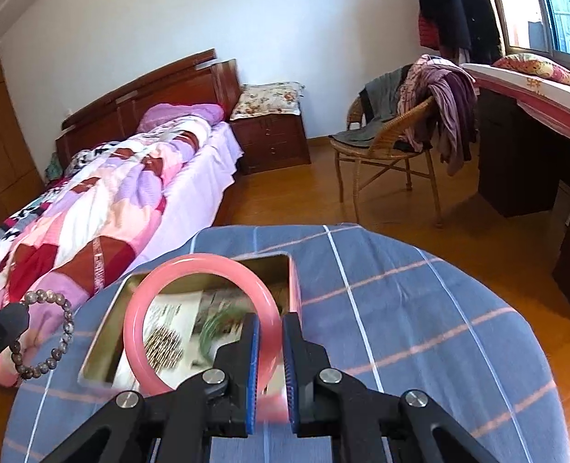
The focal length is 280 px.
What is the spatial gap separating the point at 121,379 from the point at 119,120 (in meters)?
2.486

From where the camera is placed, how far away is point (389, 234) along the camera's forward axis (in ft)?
4.086

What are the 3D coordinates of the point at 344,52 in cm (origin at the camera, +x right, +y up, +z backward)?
(49.7, 143.9, -190.4)

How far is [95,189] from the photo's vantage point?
31.99 inches

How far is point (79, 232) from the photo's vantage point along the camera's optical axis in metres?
0.700

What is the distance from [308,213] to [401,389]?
4.549ft

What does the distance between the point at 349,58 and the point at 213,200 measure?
1.622 m

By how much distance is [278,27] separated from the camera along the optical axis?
181.0 cm

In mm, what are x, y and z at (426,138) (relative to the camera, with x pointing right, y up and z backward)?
(563, 373, -977)

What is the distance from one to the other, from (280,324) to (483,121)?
156.4 centimetres

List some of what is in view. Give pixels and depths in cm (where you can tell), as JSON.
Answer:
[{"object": "dark desk", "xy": [539, 152]}, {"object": "tin", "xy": [292, 274], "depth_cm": 24.1}, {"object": "pink bangle", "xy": [191, 264]}, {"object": "blue checked cloth", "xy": [402, 307], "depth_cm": 23.3}, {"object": "paper card", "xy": [173, 312], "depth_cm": 29.0}, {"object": "wicker chair", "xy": [384, 148], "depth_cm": 99.8}]

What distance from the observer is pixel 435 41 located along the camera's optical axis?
1488 mm

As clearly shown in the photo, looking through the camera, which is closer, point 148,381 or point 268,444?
point 148,381

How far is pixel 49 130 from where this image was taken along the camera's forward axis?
2.181 meters

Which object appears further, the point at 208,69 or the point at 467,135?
the point at 208,69

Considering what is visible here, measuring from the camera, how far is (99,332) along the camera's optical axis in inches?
8.81

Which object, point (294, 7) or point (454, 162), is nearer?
point (454, 162)

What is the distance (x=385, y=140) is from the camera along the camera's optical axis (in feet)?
3.180
